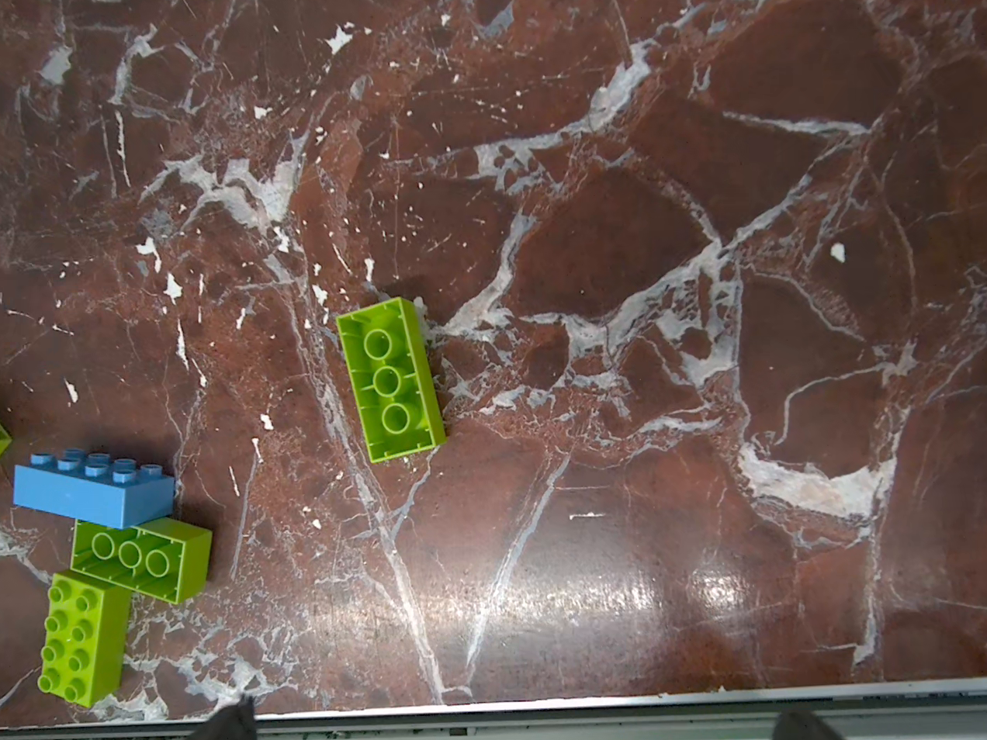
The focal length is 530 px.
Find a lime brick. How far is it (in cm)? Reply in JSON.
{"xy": [88, 605], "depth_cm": 27.3}
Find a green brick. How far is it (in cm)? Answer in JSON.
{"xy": [382, 346], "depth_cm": 24.4}
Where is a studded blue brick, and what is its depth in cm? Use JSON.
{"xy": [77, 485], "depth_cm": 25.5}
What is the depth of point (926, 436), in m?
0.221
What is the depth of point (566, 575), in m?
0.252
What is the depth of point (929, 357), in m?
0.219
